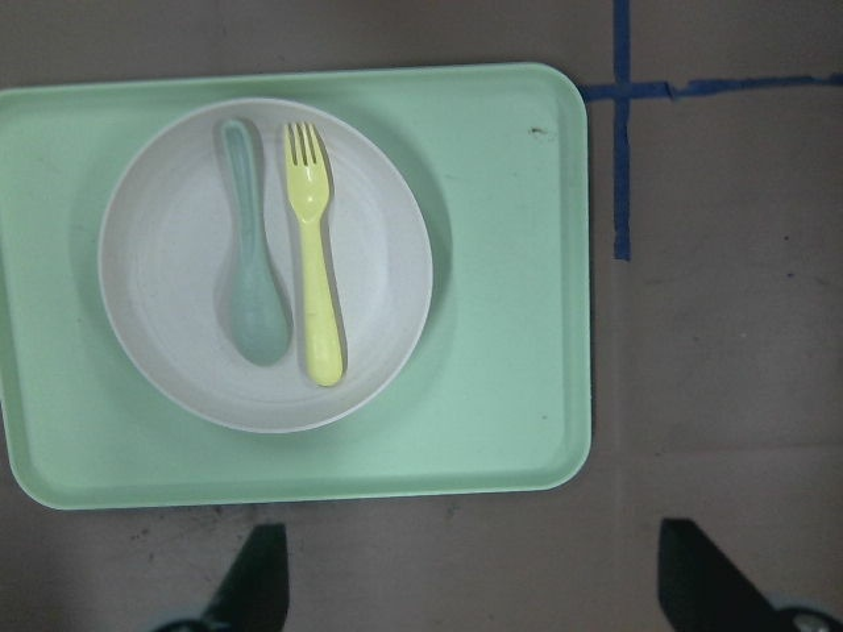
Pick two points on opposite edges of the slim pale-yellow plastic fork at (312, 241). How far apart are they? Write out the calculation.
Real span ≈ 16.1 cm
Opposite edges: (304, 122), (323, 385)
Span in the image = √((323 − 304)² + (385 − 122)²) = 264 px
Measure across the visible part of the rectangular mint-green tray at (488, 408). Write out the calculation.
Real span ≈ 26.8 cm
Opposite edges: (285, 75), (304, 497)
Span in the image = √((304 − 285)² + (497 − 75)²) = 422 px
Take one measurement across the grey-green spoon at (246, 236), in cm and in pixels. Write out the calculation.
Real span ≈ 15.1 cm
Opposite edges: (230, 119), (265, 365)
Span in the image = √((265 − 230)² + (365 − 119)²) = 248 px
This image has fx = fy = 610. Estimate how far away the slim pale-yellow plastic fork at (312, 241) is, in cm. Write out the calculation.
Distance = focal length × real span ÷ span in the image = 610 × 16.1 ÷ 264 = 37.2 cm
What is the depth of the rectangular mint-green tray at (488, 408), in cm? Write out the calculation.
Distance = focal length × real span ÷ span in the image = 610 × 26.8 ÷ 422 = 38.7 cm
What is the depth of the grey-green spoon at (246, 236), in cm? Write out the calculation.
Distance = focal length × real span ÷ span in the image = 610 × 15.1 ÷ 248 = 37.1 cm
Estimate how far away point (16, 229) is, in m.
0.379
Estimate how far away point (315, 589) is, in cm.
41.8
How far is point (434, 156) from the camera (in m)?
0.378
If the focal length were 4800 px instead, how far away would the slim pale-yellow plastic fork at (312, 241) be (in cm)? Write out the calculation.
Distance = focal length × real span ÷ span in the image = 4800 × 16.1 ÷ 264 = 292.7 cm
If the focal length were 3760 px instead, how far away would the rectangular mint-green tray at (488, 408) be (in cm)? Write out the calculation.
Distance = focal length × real span ÷ span in the image = 3760 × 26.8 ÷ 422 = 238.8 cm
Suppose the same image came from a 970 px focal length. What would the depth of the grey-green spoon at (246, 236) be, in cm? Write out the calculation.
Distance = focal length × real span ÷ span in the image = 970 × 15.1 ÷ 248 = 59.1 cm
